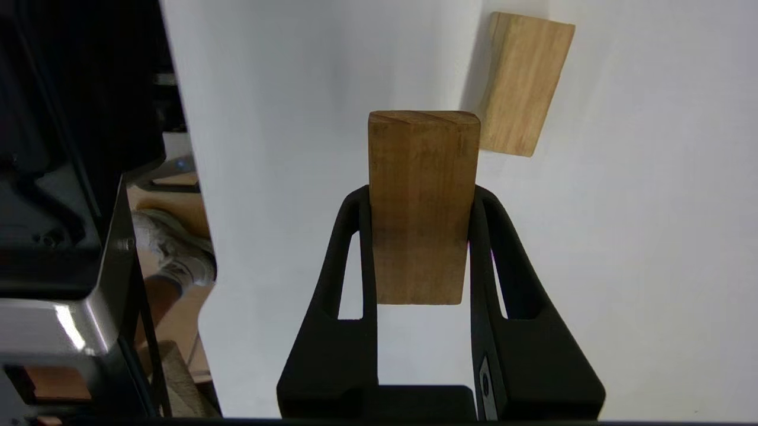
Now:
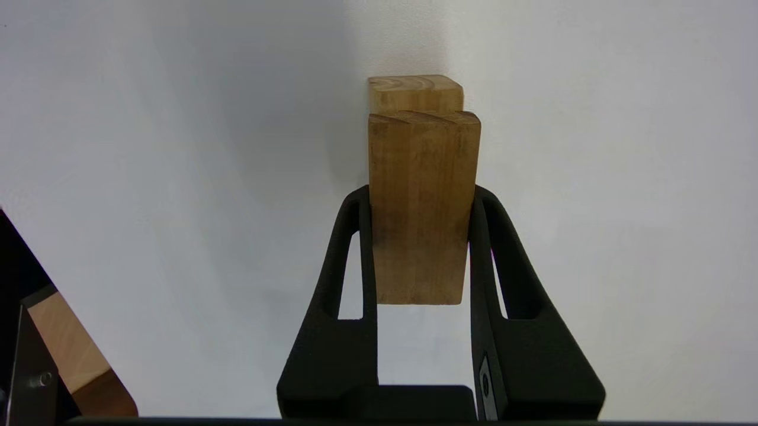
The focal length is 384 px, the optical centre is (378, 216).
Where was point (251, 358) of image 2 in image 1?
[304, 259]
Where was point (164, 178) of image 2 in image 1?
[277, 85]
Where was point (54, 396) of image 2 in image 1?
[130, 265]
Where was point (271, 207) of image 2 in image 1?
[354, 127]
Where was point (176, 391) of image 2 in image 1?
[234, 277]
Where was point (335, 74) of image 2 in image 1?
[432, 24]
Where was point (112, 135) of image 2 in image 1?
[246, 41]
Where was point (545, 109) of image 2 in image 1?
[592, 86]
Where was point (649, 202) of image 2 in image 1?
[662, 183]
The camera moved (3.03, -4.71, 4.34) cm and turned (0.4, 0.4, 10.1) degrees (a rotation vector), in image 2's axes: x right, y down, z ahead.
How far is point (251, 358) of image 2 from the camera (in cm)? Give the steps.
Match in image 1: (304, 259)
Lens distortion: small
Corrected for the turn = (304, 259) rotated by (-0.4, -0.4, -10.1) degrees = (310, 274)
Shift in y = 274 − 358 = -84 px
Pixels from centre = 274 − 216 = 58 px
Depth = (focal length × move down − pixels from centre × move ahead) ÷ shift = (384 × (-4.71) − 58 × 4.34) ÷ (-84) = (-1808.64 − 251.72) ÷ (-84) = -2060.36 ÷ (-84) = 24.5 cm
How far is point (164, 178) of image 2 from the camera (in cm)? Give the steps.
Match in image 1: (277, 85)
Lens distortion: small
Corrected for the turn = (277, 85) rotated by (-0.4, -0.4, -10.1) degrees = (253, 108)
Shift in x = 253 − 164 = 89 px
Pixels from centre = 253 − 378 = -125 px
Depth = (focal length × move right − pixels from centre × move ahead) ÷ shift = (384 × 3.03 − (-125) × 4.34) ÷ 89 = (1163.52 − (-542.5)) ÷ 89 = 1706.02 ÷ 89 = 19.2 cm
